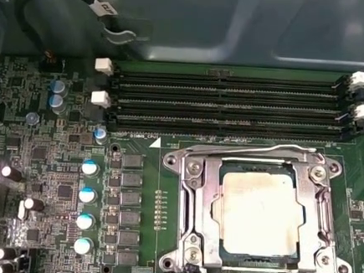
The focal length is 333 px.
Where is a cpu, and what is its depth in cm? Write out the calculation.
Position in the image: (260, 213)
Opposite edges: (213, 209), (303, 218)
Apparent size = √((303 - 213)² + (218 - 209)²) = 90 px
Actual size ≈ 4.9 cm
Depth = focal length × actual size / apparent size = 333 × 4.9 / 90 = 18.1 cm
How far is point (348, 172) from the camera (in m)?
0.193
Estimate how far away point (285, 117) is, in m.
0.196
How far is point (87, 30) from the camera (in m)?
0.182
